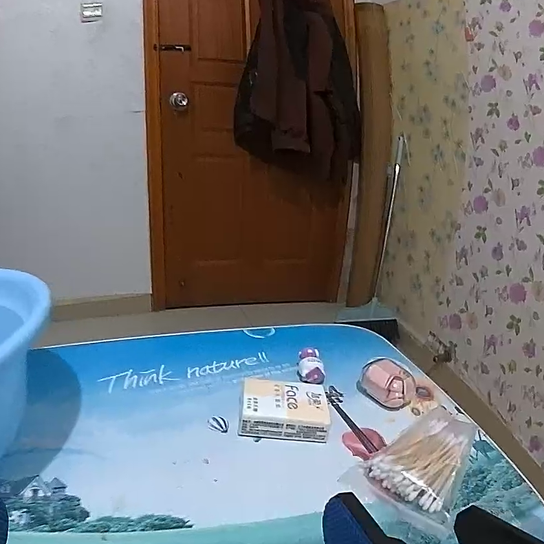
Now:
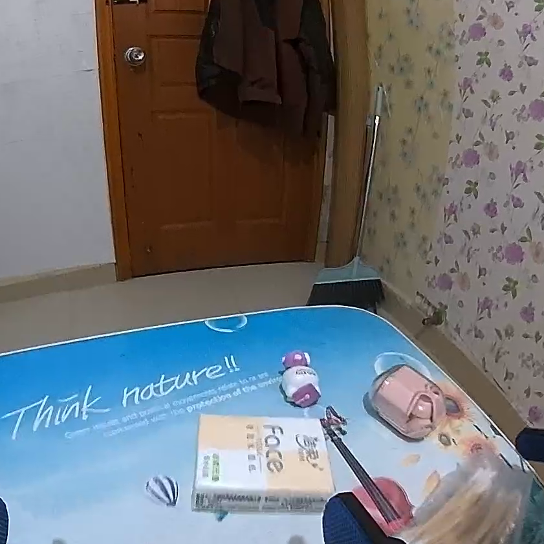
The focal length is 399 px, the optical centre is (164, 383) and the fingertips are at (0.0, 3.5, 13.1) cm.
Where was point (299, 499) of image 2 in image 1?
[308, 427]
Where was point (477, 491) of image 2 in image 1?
[431, 433]
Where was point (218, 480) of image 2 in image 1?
[257, 411]
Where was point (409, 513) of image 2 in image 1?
[384, 449]
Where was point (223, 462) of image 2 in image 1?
[260, 401]
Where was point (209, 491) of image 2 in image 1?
[251, 418]
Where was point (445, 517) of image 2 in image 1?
[407, 447]
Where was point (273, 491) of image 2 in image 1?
[291, 420]
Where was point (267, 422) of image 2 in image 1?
[288, 384]
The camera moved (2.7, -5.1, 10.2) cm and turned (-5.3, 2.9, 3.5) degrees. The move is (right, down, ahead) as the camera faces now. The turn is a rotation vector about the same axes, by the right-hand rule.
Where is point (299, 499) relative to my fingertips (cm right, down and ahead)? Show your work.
Same point in image 1: (308, 427)
Lens distortion: significant, but it mostly cancels in the depth
Corrected for the turn = (308, 427) rotated by (5.3, -2.9, -3.5) degrees = (286, 381)
Parallax in y = 381 − 499 = -118 px
Pixels from centre = 381 − 383 = -2 px
Depth = (focal length × move down − pixels from centre × move ahead) / parallax = (399 × (-5.1) − (-2) × 10.2) / (-118) = (-2034.9 − (-20.4)) / (-118) = -2014.5 / (-118) = 17.1 cm
Right of the camera ≈ 6.2 cm
Down from the camera ≈ 5.3 cm
From the fingertips = (right, down, depth) − fingertips = (6.2, 5.3, 17.1) − (0.0, 3.5, 13.1) = (6.2, 1.8, 4.0) cm
Would the fingertips close on that exact spot? no
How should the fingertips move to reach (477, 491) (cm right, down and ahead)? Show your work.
Same point in image 1: (431, 433)
Lens distortion: too large to triangulate
Depth by eye ≈ 14.2 cm
Right of the camera ≈ 15.0 cm
Down from the camera ≈ 5.2 cm
From the fingertips = (right, down, depth) − fingertips = (15.0, 5.2, 14.2) − (0.0, 3.5, 13.1) = (15.0, 1.7, 1.1) cm
Would the fingertips close on that exact spot? no
